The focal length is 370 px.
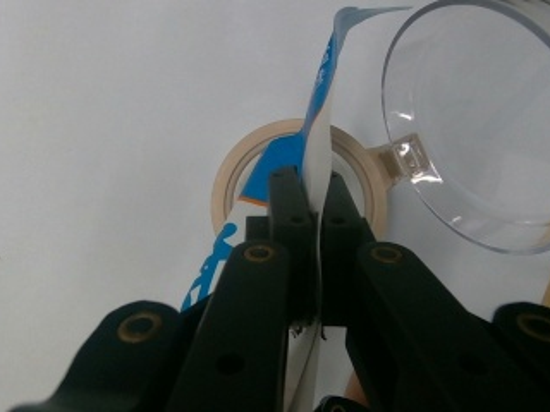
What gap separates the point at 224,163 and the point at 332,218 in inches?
3.42

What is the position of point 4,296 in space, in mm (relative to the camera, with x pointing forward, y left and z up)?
(265, 193, -64)

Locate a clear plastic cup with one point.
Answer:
[506,121]

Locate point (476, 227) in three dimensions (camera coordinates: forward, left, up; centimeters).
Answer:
(13.0, -7.1, -0.8)

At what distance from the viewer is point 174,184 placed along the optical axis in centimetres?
26.2

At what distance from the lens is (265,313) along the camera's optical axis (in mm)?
62

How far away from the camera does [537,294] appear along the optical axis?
260mm

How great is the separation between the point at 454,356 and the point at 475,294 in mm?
241

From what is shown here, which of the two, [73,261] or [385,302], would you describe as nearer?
[385,302]

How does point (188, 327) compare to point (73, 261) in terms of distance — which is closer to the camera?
point (188, 327)

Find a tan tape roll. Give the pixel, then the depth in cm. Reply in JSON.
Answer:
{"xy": [231, 175], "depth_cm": 16.9}

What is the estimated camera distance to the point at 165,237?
10.32 inches

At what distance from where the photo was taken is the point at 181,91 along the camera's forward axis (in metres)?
0.261

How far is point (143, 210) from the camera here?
262 mm

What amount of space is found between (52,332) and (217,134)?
0.183 m

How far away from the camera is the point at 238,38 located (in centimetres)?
26.0

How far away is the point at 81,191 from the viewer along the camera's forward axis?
0.263 metres
